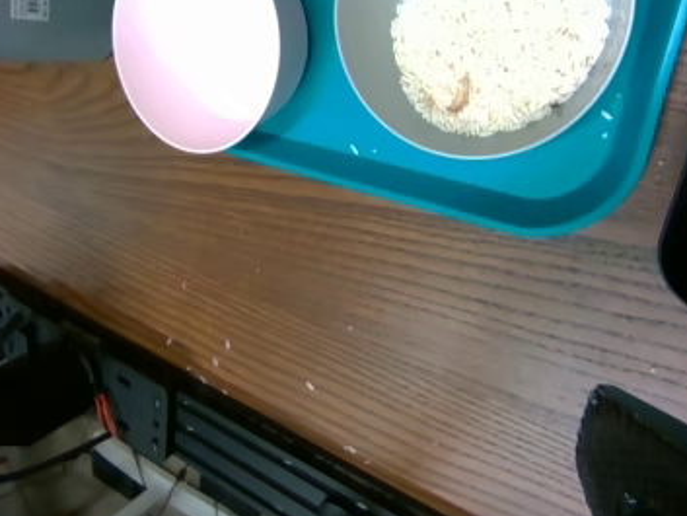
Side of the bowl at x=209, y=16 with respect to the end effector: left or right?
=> left
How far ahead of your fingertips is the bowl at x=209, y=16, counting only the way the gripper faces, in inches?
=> 11.5 in
